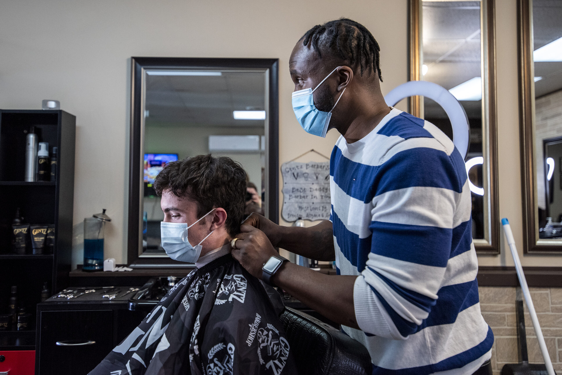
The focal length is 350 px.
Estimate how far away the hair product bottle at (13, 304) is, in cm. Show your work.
Endpoints: (13, 285), (12, 326)
Physical span ~ 26.3 cm
Apparent span = sqrt((13 - 12)**2 + (326 - 285)**2) = 41 px
Distance from the camera = focal length * physical span / apparent span = 350 * 26.3 / 41 = 224.5 cm
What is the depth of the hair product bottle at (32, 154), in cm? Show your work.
Endpoints: (32, 126), (30, 181)
Physical span ~ 36.3 cm
Apparent span = sqrt((32 - 30)**2 + (181 - 126)**2) = 55 px
Distance from the camera = focal length * physical span / apparent span = 350 * 36.3 / 55 = 231.0 cm
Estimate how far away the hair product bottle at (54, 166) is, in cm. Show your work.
Endpoints: (54, 146), (53, 181)
Physical span ~ 23.2 cm
Apparent span = sqrt((54 - 53)**2 + (181 - 146)**2) = 35 px
Distance from the camera = focal length * physical span / apparent span = 350 * 23.2 / 35 = 232.0 cm
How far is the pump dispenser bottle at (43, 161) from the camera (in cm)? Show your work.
Endpoints: (43, 141), (43, 181)
Physical span ~ 25.6 cm
Apparent span = 181 - 141 = 40 px
Distance from the camera = focal length * physical span / apparent span = 350 * 25.6 / 40 = 224.0 cm
